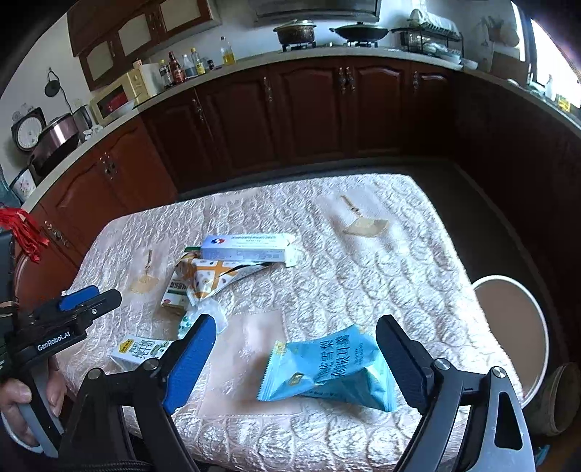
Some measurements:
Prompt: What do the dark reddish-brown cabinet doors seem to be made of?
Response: Wood

Prompt: Of the blue snack bag at [327, 370] and the carton at [138, 349], which sits deeper in the scene?
Response: When the blue snack bag at [327, 370] and the carton at [138, 349] are compared by camera distance, the farther is the carton.

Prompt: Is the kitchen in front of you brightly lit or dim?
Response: Brightly lit

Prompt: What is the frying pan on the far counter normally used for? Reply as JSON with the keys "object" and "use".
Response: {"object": "frying pan", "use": "frying food"}

